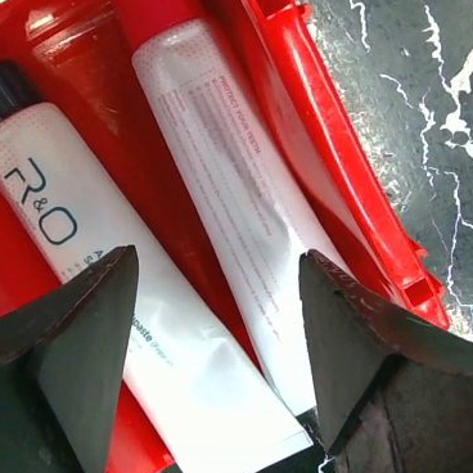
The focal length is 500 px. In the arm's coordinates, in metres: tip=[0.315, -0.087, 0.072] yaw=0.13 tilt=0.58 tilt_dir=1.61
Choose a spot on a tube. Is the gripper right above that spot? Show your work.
Tube: at (214, 410)
Spot straight below the gripper: (213, 238)
Error right in the image ≈ 0.000 m
Error up in the image ≈ -0.061 m
Image right, in the arm's axes = (cos(yaw), sin(yaw)) = (cos(0.13), sin(0.13)) = (0.992, 0.130)
Image up, in the arm's axes = (-sin(yaw), cos(yaw)) = (-0.130, 0.992)
Move = error right × image right + error up × image up = 0.000 × (0.992, 0.130) + (-0.061) × (-0.130, 0.992) = (0.008, -0.061) m
Target = tip + move = (0.315, -0.087) + (0.008, -0.061) = (0.323, -0.148) m
Length of the move = √(0.008² + (-0.061)²) = 0.062 m
Lined up (within 0.02 m)? 0.062 ≥ 0.02, so no
